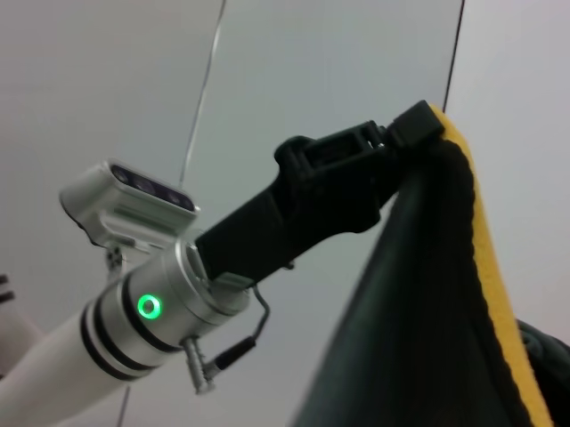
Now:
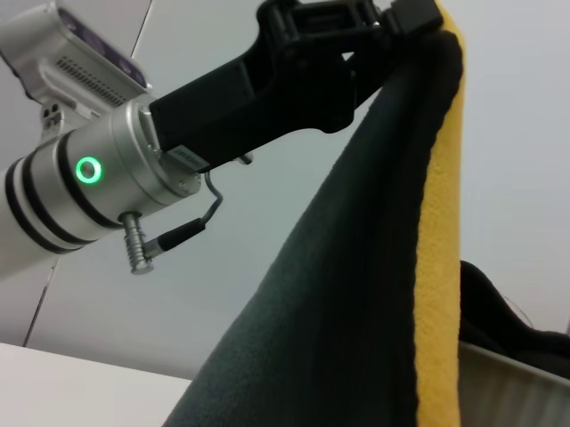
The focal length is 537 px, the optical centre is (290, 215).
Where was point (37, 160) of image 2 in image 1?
[105, 302]
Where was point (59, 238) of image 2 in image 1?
[128, 368]
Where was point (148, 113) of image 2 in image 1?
[194, 247]
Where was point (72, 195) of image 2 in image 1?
[136, 329]
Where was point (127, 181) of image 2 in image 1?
[183, 312]
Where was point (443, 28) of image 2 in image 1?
[445, 137]
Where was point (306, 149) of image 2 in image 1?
hidden
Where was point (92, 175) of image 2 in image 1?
[152, 310]
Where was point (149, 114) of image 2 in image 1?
[195, 248]
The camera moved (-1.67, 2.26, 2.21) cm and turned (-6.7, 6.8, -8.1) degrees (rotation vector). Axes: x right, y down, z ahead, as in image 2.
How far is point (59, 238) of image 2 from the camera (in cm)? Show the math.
Match in image 1: (128, 368)
Lens distortion: small
Without the rotation = (128, 368) rotated by (6.7, -6.8, 8.1) degrees = (44, 278)
Parallax in y = 278 - 238 = 40 px
Pixels from centre = 278 - 215 = 63 px
Depth = (focal length · move down - pixels from centre · move ahead) / parallax = (537 · 2.26 - 63 · 2.21) / 40 = (1213.62 - 139.23) / 40 = 1074.39 / 40 = 26.9 cm
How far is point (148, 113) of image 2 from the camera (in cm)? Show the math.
Match in image 1: (194, 247)
Lens distortion: small
Without the rotation = (194, 247) rotated by (6.7, -6.8, 8.1) degrees = (127, 165)
Parallax in y = 165 - 113 = 52 px
Pixels from centre = 165 - 215 = -50 px
Depth = (focal length · move down - pixels from centre · move ahead) / parallax = (537 · 2.26 - (-50) · 2.21) / 52 = (1213.62 - (-110.5)) / 52 = 1324.12 / 52 = 25.5 cm
